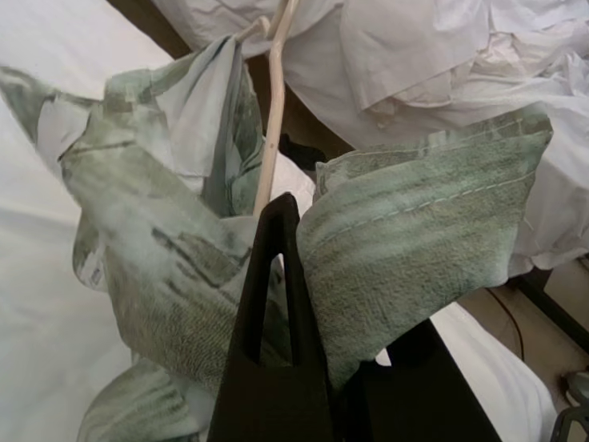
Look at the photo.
lens-to-point (574, 353) distance = 1363 mm
point (580, 177) range from camera = 941 mm
depth at point (578, 42) = 1060 mm
point (362, 116) camera distance = 1120 mm
point (180, 46) z-depth = 1191 mm
point (498, 393) z-depth = 555 mm
measured depth of point (51, 234) = 485 mm
